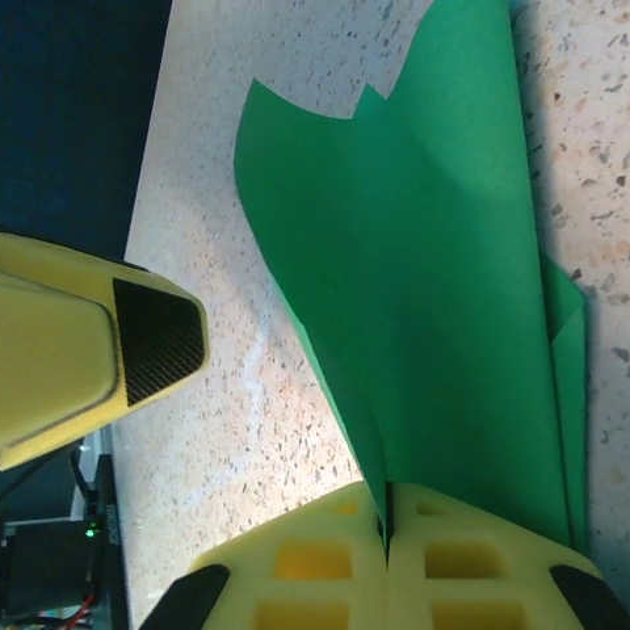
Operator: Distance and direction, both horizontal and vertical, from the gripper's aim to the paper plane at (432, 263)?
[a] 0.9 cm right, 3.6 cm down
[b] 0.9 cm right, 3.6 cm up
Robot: b
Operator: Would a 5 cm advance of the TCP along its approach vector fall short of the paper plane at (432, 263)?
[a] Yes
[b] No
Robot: b
